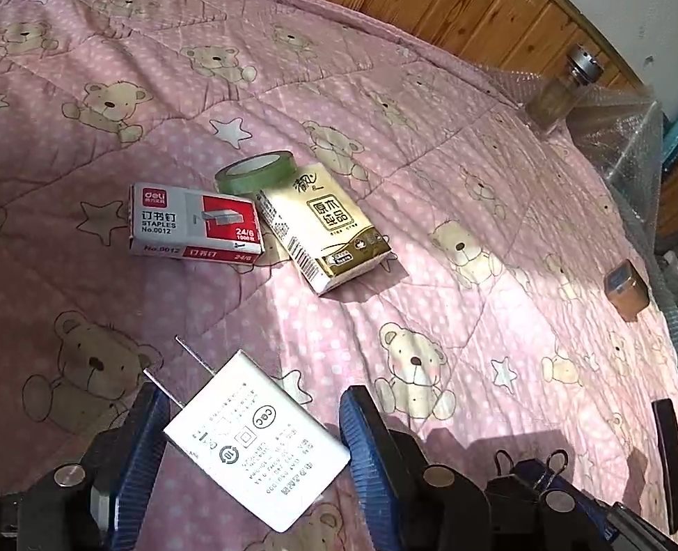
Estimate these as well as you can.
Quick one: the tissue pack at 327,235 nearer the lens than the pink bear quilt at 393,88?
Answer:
yes
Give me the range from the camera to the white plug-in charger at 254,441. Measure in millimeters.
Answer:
96
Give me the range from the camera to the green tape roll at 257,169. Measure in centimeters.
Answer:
23.4
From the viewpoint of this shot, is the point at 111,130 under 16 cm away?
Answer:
no
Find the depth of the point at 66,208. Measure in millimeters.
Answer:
190
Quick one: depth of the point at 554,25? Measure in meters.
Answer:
0.574
